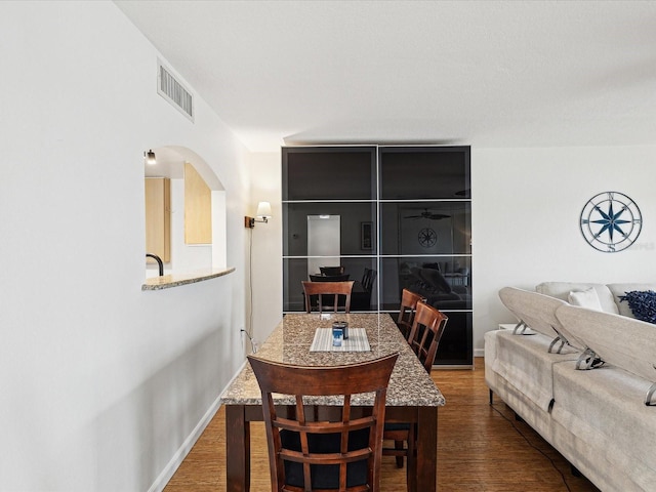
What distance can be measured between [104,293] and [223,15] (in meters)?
1.37

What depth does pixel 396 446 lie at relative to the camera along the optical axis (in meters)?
2.36

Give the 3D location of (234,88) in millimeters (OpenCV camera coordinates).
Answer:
(-649, -1088, 2803)

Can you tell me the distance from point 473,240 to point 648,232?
2.01 metres

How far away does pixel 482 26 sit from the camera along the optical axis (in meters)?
2.01

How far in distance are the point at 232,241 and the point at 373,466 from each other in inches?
114

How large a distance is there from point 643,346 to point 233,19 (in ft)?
7.47

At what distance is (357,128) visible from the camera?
384 centimetres

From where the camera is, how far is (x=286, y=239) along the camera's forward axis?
4391mm

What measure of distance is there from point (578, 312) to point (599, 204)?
3400mm

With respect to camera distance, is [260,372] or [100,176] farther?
[100,176]

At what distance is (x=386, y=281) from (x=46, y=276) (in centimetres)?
343

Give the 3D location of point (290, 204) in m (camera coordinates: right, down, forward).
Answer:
(-0.40, -0.45, 4.38)

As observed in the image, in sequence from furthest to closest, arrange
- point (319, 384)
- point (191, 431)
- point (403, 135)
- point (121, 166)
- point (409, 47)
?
point (403, 135) → point (191, 431) → point (409, 47) → point (121, 166) → point (319, 384)

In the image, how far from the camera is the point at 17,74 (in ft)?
4.12

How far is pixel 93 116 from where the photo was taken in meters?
1.65

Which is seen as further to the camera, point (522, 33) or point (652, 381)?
point (522, 33)

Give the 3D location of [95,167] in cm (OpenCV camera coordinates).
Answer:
(-95, -32, 167)

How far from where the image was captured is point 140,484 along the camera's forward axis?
200 cm

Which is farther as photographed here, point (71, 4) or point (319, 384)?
point (71, 4)

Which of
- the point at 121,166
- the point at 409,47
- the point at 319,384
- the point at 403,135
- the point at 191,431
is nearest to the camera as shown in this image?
the point at 319,384

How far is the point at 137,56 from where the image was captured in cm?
203

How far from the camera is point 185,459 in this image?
2.54 metres
